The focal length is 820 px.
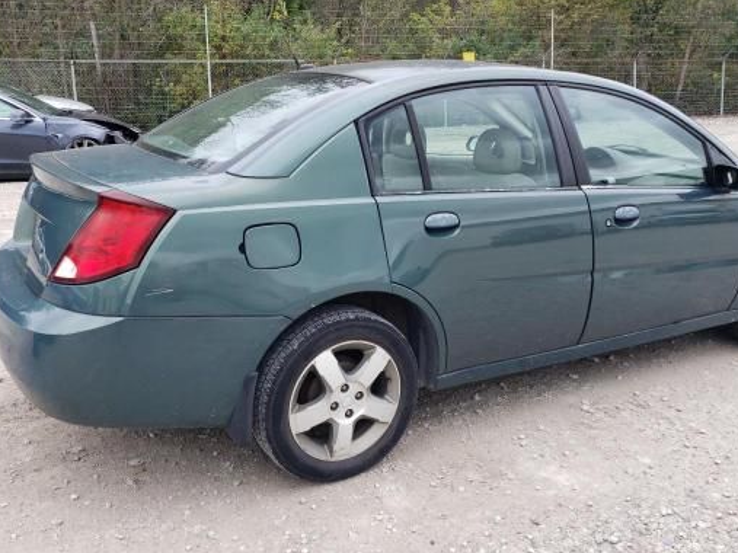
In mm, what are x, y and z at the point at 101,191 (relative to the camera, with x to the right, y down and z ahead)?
(-927, -295, 2892)

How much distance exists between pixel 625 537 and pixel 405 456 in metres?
0.97

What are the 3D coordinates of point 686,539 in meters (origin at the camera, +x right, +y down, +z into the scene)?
(1.11, 0.92, 2.83)

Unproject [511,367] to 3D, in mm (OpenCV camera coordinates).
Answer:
(637, 406, 3642)

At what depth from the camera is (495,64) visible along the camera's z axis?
393 cm

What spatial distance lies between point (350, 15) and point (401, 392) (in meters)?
17.8

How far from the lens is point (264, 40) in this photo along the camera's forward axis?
55.0 ft

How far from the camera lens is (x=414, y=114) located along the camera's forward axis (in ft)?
11.0

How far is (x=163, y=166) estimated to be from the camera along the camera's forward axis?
128 inches

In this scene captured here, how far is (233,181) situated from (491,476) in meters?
1.54

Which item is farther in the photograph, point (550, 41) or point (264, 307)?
point (550, 41)

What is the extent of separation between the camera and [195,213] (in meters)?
2.82

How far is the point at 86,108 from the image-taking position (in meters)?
12.3

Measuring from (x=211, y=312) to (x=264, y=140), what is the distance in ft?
2.44

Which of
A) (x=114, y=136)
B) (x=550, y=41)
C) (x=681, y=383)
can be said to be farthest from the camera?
(x=550, y=41)

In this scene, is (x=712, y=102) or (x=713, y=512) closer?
(x=713, y=512)

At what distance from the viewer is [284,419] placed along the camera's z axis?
3040 mm

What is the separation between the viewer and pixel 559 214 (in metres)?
3.56

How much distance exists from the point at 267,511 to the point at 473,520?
29.9 inches

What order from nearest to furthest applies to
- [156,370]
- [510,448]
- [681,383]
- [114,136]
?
[156,370]
[510,448]
[681,383]
[114,136]

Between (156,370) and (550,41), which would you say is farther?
(550,41)

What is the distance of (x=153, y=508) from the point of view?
10.1 feet

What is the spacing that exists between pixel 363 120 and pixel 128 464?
1.69 meters
